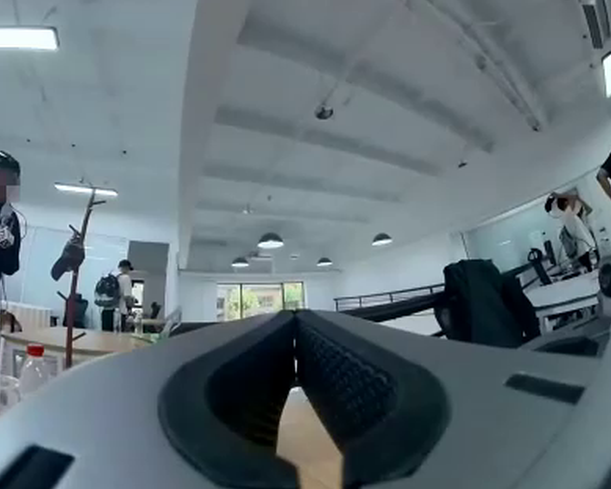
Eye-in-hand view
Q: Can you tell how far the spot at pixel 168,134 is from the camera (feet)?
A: Looks like 10.1 feet.
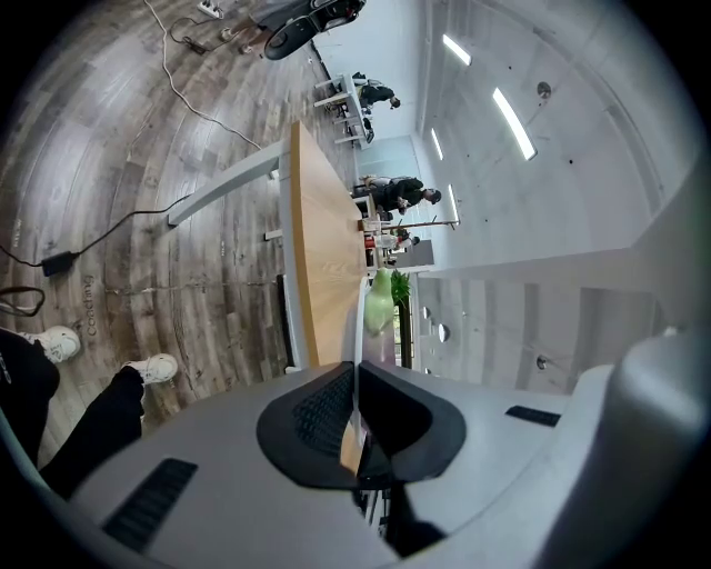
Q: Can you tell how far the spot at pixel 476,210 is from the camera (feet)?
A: Looks like 12.5 feet.
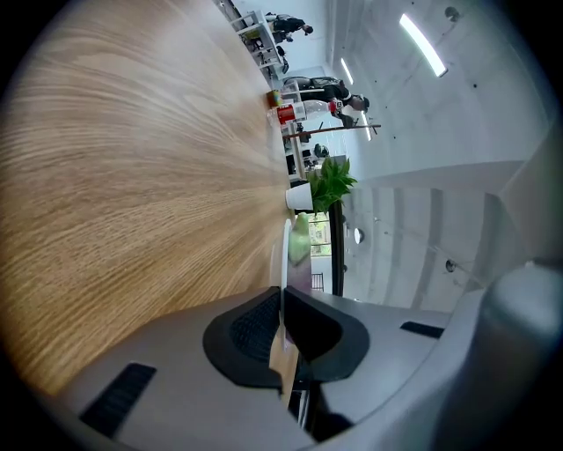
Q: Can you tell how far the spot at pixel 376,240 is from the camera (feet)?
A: Looks like 14.5 feet.
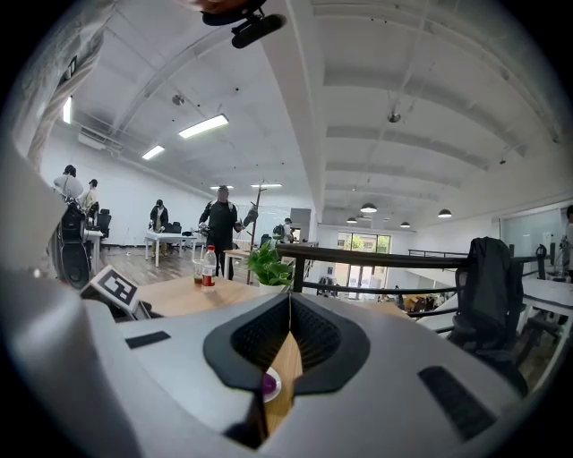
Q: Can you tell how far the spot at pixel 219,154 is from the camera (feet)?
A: Looks like 12.6 feet.
